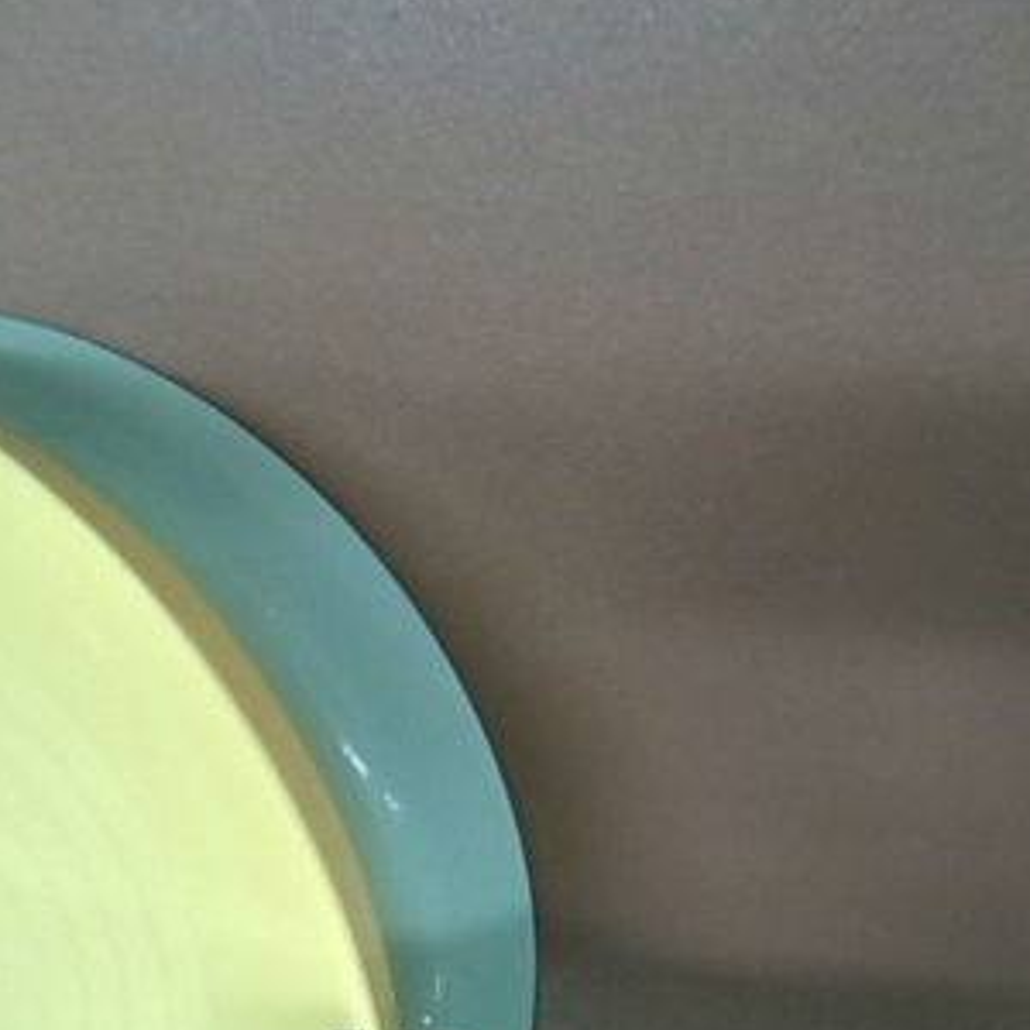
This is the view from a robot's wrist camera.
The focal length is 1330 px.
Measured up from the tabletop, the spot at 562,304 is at 0.0cm.
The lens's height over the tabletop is 16.1cm.
